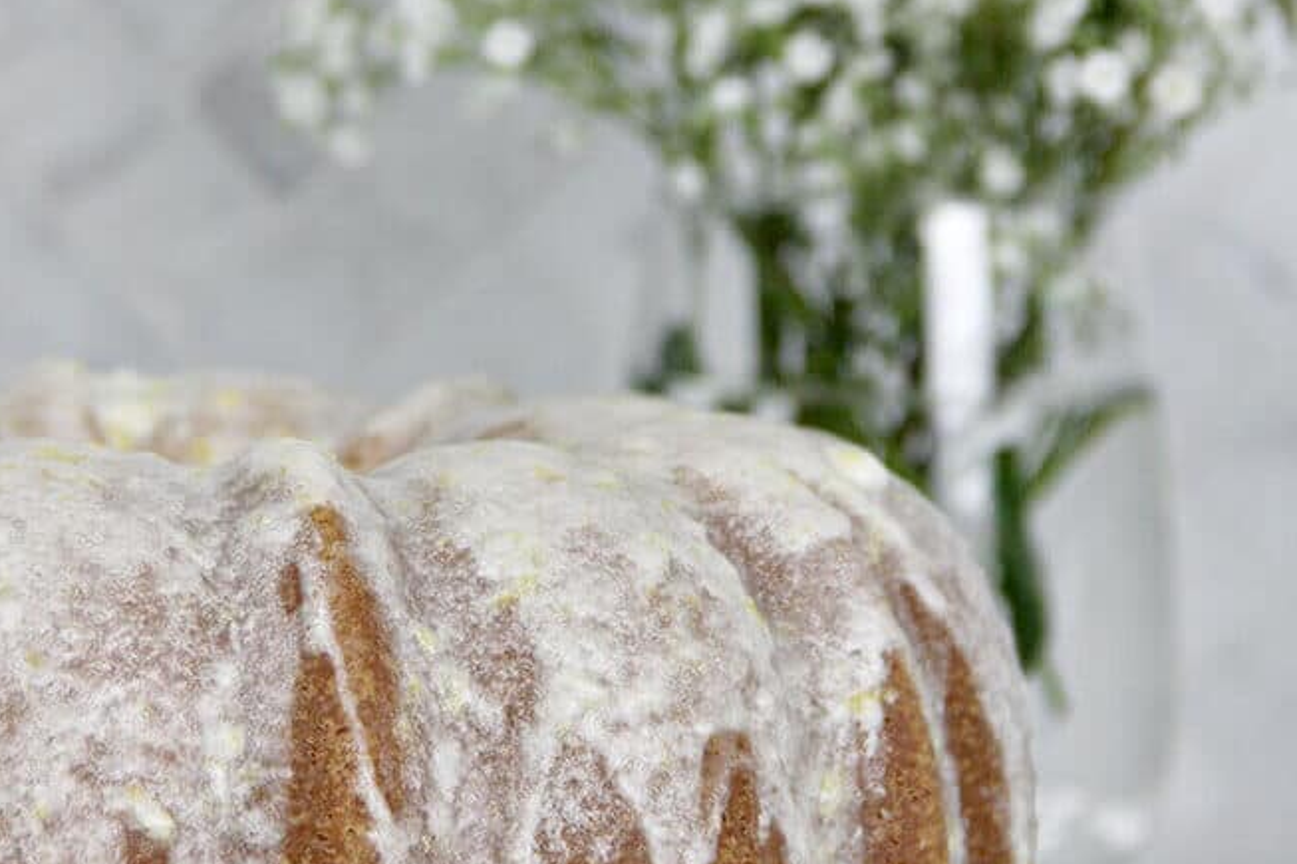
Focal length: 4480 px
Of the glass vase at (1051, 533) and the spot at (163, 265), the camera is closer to the glass vase at (1051, 533).
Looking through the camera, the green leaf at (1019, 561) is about 92.7 centimeters away.
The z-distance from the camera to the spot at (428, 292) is 115.8 centimeters.
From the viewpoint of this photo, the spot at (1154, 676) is 95.1 centimeters away.
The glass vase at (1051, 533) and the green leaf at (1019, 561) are 1.6 centimeters apart.
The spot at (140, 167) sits 116.8 centimeters from the camera.
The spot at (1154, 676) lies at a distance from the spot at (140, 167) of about 33.9 centimeters.
